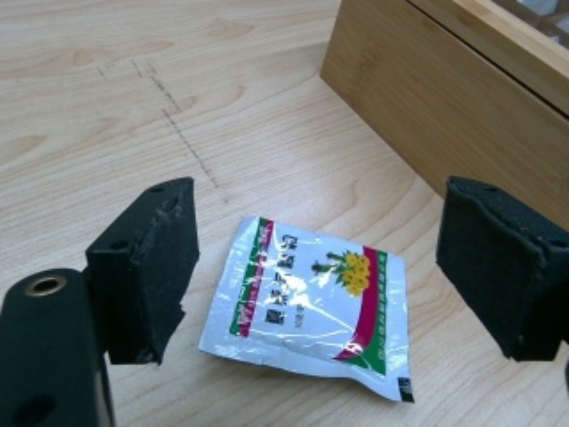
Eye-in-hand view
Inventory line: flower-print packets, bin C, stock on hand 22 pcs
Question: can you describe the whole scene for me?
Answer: A shiny white packet with green and dark red bands, Chinese characters and a yellow flower picture lies on a light wood-grain surface between two black gripper jaws. A wooden box sits at the upper right, and there are some dark marks on the surface at the upper left.

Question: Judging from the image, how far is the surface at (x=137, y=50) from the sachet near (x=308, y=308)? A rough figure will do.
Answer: Approximately 8 in.

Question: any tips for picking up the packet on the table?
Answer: Grip it gently across its sides and don't squeeze hard, since the thin wrapper could crease or burst.

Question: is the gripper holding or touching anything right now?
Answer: No, nothing.

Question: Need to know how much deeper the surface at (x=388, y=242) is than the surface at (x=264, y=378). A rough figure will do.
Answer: Approximately 2 in.

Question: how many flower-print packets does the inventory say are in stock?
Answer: The inventory lists 22 pcs in stock.

